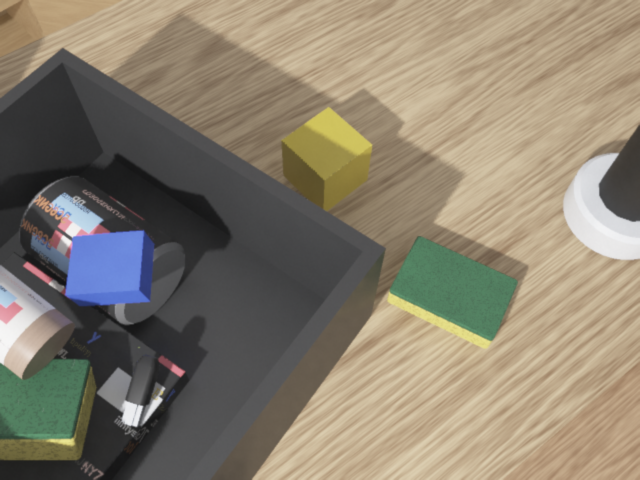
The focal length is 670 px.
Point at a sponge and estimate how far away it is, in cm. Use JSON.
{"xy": [452, 291], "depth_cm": 52.9}
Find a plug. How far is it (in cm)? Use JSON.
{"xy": [140, 389], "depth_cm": 46.5}
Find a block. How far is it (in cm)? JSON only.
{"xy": [110, 268], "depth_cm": 45.2}
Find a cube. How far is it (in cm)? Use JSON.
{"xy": [326, 159], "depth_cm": 55.1}
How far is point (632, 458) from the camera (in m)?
1.154
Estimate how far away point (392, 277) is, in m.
0.561
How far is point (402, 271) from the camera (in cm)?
53.7
